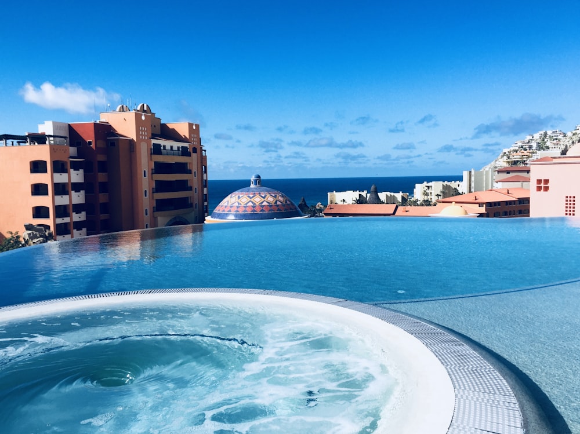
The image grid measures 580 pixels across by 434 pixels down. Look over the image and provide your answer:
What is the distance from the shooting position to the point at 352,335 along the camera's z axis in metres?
6.96

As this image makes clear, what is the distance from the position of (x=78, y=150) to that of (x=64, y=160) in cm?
243

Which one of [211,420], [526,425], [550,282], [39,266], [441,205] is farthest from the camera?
[441,205]

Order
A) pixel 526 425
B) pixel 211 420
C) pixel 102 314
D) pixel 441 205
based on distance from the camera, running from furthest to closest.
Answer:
pixel 441 205 > pixel 102 314 > pixel 211 420 > pixel 526 425

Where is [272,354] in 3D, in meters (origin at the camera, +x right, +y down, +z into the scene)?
(-0.25, 1.93, 6.69)

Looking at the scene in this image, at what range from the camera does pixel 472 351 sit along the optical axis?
594 centimetres

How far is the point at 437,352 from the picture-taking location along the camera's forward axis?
5.88 m

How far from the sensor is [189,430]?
496 cm

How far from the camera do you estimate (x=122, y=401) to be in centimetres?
556

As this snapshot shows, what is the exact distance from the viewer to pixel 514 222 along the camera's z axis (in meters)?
20.1

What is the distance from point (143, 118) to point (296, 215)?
12.3m

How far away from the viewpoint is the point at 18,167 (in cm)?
2802

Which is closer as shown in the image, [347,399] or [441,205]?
[347,399]

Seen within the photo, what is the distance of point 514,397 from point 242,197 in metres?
25.2

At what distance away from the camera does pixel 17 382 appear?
6.06 m

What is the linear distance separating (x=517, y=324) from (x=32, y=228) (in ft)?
89.5

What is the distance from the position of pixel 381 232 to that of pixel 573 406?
45.6 ft

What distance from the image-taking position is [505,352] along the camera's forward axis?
19.9 feet

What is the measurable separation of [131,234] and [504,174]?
195 feet

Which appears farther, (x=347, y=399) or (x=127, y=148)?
(x=127, y=148)

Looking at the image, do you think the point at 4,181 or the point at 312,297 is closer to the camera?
the point at 312,297

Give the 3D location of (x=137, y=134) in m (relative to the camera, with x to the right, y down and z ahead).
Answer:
(-10.08, -5.43, 31.39)

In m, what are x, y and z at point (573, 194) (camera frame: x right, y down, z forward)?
(14.68, -1.17, 24.61)
